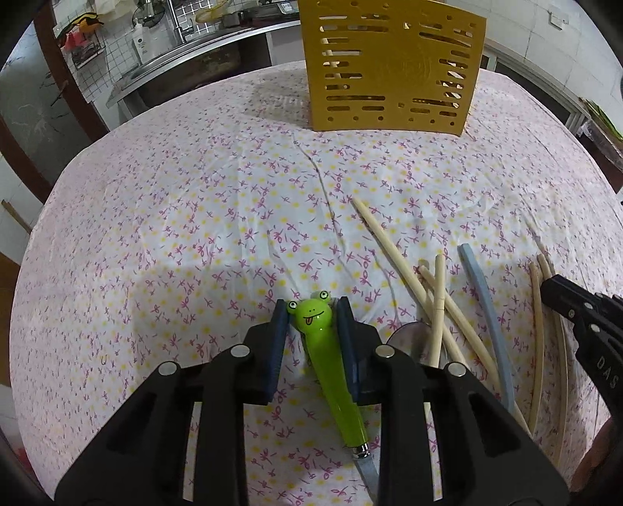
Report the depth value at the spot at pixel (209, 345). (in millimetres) Estimated at 120 mm.
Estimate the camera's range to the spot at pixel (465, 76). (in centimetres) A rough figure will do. That's 14 cm.
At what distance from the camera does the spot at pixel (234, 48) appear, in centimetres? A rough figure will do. Maybe 67 cm.
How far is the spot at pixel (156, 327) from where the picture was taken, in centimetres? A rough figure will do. The spot at pixel (156, 327) sits about 13 cm away.
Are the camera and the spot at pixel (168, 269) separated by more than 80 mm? yes
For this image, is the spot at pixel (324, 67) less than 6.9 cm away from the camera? no
